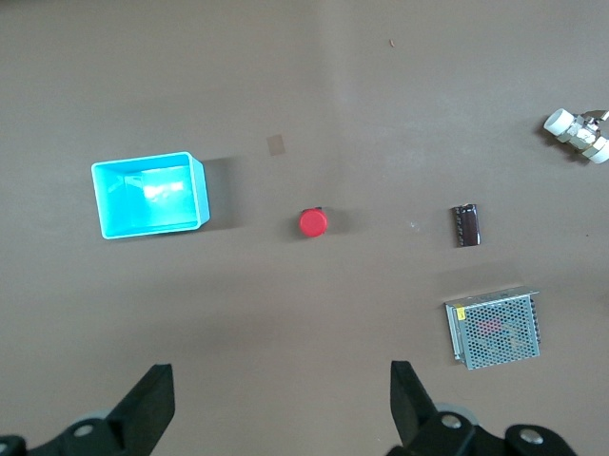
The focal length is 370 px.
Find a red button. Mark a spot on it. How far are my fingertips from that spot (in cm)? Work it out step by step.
Where the fingertips would meet: pixel (284, 371), depth ≈ 16.4 cm
Red button: pixel (314, 220), depth ≈ 50.7 cm
Forward = object depth - fingertip depth = 50.7 - 16.4 = 34.3 cm
Right of the fingertips ≈ 2.0 cm
Down from the fingertips ≈ -7.8 cm
Distance = sqrt(forward^2 + right^2 + down^2) = sqrt(34.3^2 + 2.0^2 + (-7.8)^2) = 35.2 cm
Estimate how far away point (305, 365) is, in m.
0.601
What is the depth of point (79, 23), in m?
0.566
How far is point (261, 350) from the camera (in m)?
0.601
